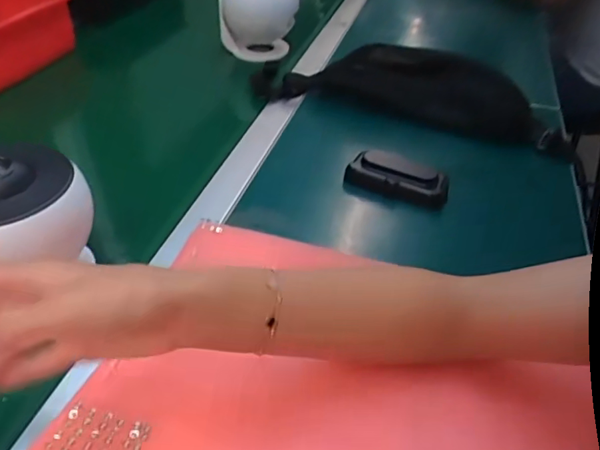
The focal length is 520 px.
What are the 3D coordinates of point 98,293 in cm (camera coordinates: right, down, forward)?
(-9.8, 3.4, 25.3)

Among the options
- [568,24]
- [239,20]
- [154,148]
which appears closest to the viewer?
[239,20]

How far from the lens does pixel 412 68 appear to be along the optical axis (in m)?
0.650

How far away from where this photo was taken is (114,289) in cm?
25.9

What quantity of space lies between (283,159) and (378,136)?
0.406ft

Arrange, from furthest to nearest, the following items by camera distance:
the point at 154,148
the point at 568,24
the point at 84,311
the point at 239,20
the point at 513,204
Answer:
the point at 154,148, the point at 568,24, the point at 239,20, the point at 513,204, the point at 84,311

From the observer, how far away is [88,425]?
1.088 feet

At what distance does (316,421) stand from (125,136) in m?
0.863

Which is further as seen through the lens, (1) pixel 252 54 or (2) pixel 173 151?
(2) pixel 173 151

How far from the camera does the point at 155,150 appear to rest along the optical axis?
1.119 metres

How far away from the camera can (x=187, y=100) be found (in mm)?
1009

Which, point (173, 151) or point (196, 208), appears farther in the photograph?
point (173, 151)

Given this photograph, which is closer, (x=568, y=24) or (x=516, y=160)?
(x=516, y=160)

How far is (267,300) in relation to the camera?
297 millimetres

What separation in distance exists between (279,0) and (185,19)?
0.496 meters

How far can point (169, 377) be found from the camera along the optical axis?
34.6 centimetres

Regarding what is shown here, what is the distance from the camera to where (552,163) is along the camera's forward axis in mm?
571

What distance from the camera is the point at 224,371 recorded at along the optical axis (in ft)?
1.137

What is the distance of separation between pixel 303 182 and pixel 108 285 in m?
0.322

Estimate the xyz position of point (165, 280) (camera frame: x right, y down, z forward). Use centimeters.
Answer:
(-7.0, 2.9, 27.3)

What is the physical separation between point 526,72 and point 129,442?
95.0 cm

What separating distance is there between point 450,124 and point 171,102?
0.582 m

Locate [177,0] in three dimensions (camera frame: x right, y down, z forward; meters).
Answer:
(-0.250, -0.457, 1.059)
